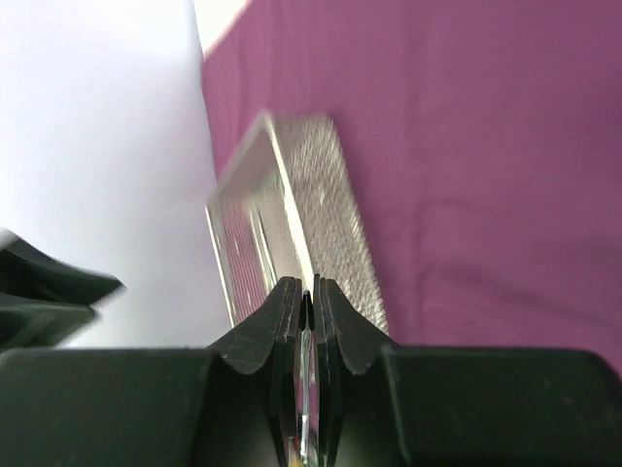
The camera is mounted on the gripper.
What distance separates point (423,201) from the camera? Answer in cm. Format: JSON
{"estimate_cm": 27.4}
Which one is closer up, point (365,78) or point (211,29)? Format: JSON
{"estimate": "point (365,78)"}
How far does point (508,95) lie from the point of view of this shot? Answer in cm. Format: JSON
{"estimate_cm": 20.2}
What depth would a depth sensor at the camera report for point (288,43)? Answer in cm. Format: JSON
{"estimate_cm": 41.2}
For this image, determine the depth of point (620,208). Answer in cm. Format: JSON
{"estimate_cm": 16.5}
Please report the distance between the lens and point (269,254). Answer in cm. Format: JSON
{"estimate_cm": 58.7}
